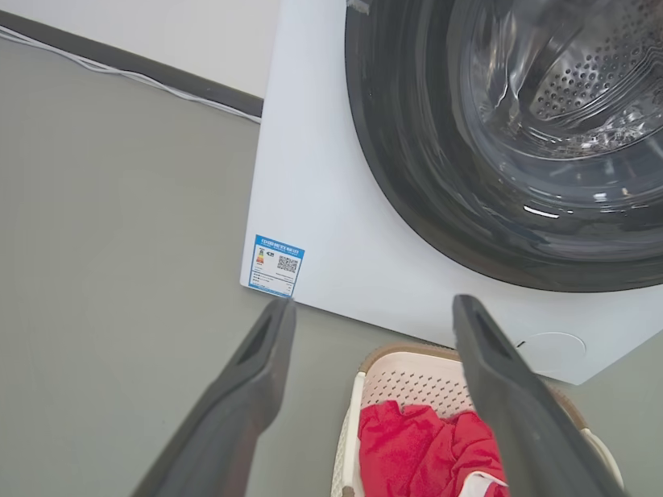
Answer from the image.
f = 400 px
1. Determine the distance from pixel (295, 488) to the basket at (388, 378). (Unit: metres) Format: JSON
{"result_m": 0.170}
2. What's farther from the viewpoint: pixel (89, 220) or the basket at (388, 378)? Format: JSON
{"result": "pixel (89, 220)"}
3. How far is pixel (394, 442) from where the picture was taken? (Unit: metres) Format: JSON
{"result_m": 0.476}
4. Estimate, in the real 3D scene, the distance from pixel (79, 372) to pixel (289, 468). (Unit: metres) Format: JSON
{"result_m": 0.276}
